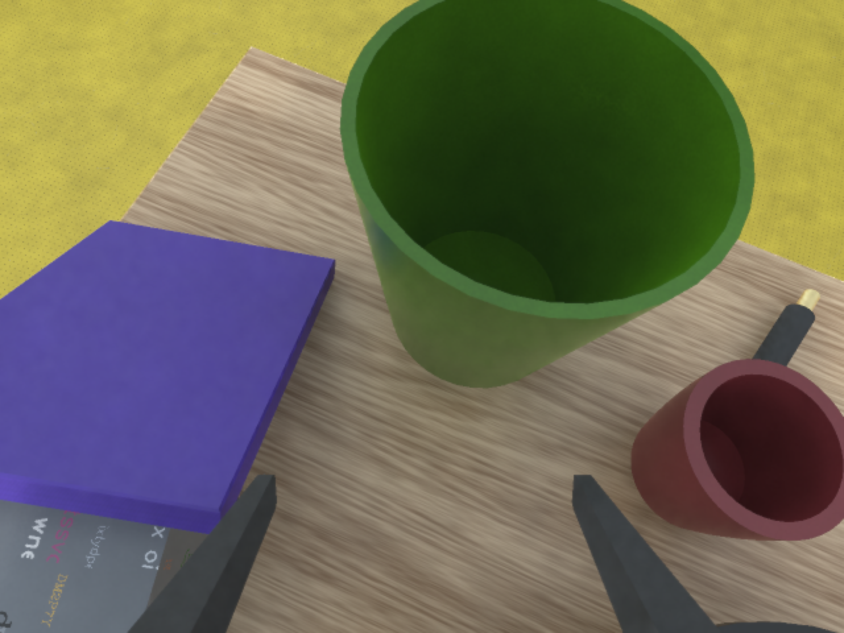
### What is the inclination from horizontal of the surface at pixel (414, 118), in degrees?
82

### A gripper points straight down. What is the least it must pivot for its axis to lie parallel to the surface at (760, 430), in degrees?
6

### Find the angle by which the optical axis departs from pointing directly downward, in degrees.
23

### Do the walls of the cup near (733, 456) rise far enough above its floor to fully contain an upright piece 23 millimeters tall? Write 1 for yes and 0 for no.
1

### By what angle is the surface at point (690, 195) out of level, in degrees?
82

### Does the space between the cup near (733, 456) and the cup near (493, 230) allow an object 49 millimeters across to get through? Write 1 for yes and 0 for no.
0

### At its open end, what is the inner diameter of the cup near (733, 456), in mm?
37

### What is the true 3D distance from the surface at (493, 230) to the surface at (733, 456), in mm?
107

